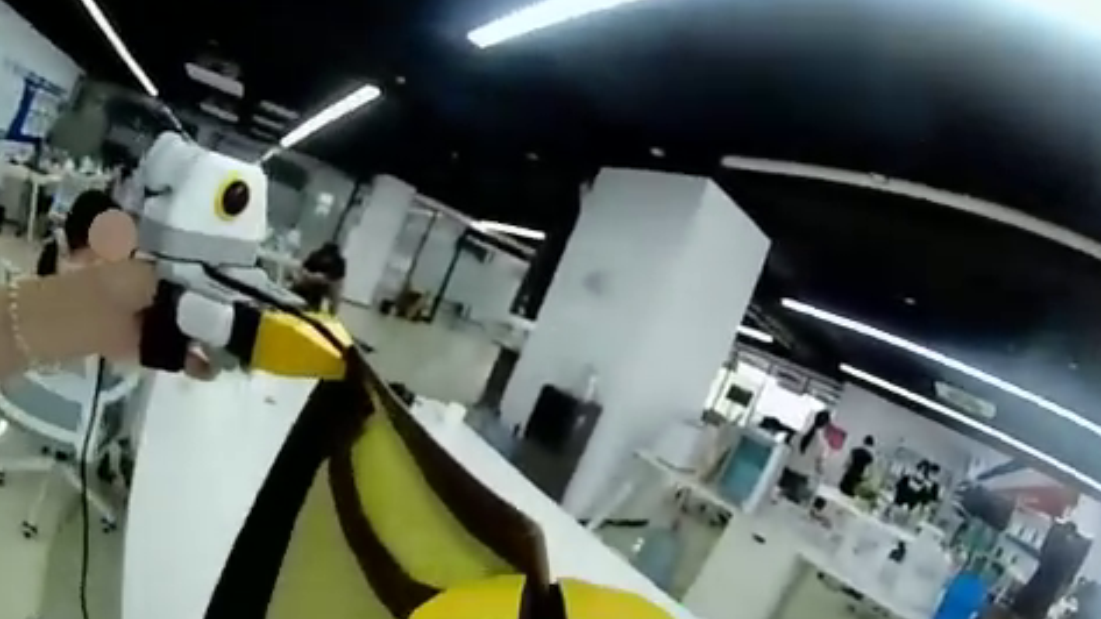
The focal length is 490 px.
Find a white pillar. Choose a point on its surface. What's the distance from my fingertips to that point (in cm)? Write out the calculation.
Where the fingertips would meet: pixel (586, 563), depth ~ 12.8 cm
White pillar: pixel (659, 268), depth ~ 304.3 cm
Forward = object depth - fingertip depth = 304.3 - 12.8 = 291.5 cm
Right of the fingertips ~ 71.9 cm
Down from the fingertips ~ -65.4 cm
Total distance = sqrt(forward**2 + right**2 + down**2) = sqrt(291.5**2 + 71.9**2 + (-65.4)**2) = 307.3 cm
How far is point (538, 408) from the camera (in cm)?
309.4
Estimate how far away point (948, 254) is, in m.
2.336
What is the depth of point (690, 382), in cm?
339.5
